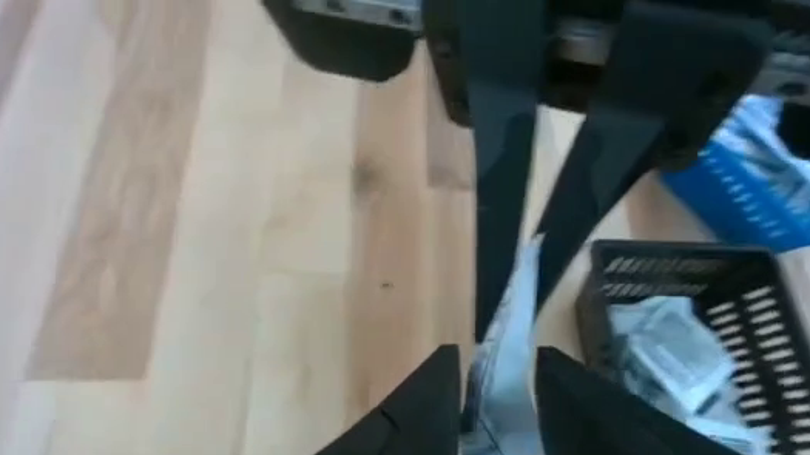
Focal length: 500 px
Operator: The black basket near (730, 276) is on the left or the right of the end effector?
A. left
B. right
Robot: B
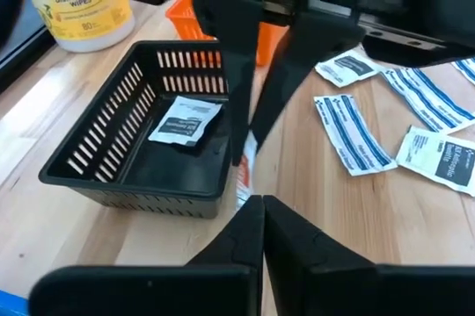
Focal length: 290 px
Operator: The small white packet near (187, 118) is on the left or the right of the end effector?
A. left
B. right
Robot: A
